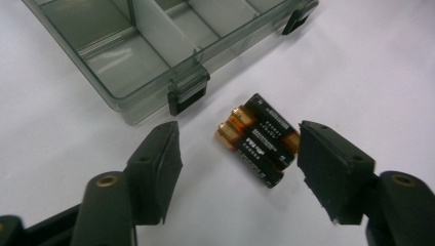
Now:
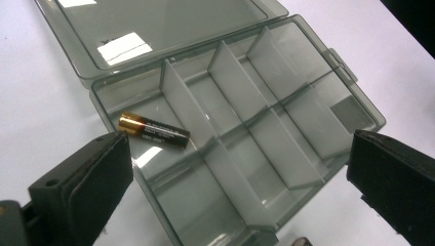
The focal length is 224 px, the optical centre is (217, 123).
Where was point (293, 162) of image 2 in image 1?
[230, 12]
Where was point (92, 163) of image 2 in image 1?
on the gripper
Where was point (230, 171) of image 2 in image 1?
[150, 15]
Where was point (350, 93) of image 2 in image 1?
out of view
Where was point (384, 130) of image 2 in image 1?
[352, 4]
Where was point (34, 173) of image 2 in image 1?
out of view
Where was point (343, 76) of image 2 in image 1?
out of view
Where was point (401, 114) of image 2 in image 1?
out of view
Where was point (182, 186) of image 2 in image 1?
[114, 55]
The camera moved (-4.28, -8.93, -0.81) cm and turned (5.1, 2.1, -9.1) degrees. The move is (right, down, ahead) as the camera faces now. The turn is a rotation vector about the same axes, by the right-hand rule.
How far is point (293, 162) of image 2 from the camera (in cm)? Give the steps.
Same point in image 1: (230, 12)
Lens distortion: small
Without the rotation = (230, 12) rotated by (-5.1, -2.1, 9.1) degrees = (237, 39)
Shift in y = 39 - 162 = -123 px
Pixels from centre = 39 - 123 = -84 px
Depth = (focal length · move down - pixels from centre · move ahead) / shift = (224 · (-8.93) - (-84) · (-0.81)) / (-123) = (-2000.32 - 68.04) / (-123) = -2068.36 / (-123) = 16.8 cm
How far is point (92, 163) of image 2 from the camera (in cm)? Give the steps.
Same point in image 1: it moves with the camera, so can't triangulate
Depth ≈ 6.4 cm
